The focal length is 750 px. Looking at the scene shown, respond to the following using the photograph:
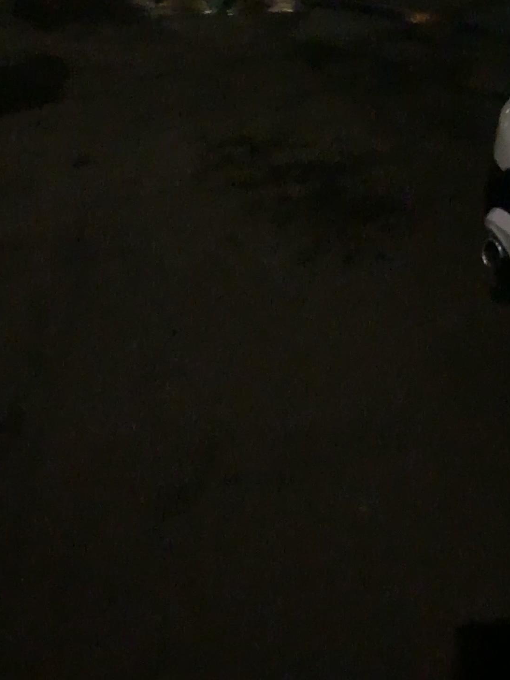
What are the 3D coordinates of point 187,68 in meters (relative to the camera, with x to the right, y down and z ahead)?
(-0.40, -1.63, 4.46)

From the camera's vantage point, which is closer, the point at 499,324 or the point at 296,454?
the point at 296,454

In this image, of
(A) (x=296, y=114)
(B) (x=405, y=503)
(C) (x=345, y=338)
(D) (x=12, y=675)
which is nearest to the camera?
(D) (x=12, y=675)

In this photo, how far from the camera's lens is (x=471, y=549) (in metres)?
1.66

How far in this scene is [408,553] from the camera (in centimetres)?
163

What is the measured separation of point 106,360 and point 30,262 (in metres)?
0.61

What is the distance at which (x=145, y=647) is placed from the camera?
1403 millimetres

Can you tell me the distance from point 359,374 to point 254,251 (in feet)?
2.41

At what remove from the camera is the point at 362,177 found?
330cm

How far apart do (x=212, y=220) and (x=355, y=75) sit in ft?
7.17

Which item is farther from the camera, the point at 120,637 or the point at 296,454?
the point at 296,454

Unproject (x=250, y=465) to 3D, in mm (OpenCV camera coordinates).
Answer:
(-10, 300, 1808)

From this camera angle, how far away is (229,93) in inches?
163

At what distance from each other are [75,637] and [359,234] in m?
1.89

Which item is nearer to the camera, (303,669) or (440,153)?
(303,669)

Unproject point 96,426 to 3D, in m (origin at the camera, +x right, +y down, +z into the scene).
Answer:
(-0.40, 0.22, 1.87)

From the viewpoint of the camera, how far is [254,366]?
6.95 feet

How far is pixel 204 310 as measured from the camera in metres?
2.33

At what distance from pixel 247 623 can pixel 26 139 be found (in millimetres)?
2628

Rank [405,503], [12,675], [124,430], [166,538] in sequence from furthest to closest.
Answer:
[124,430] → [405,503] → [166,538] → [12,675]

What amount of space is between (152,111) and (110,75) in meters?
0.64

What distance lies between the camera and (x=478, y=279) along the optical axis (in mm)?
2622

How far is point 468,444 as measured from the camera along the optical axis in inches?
76.2
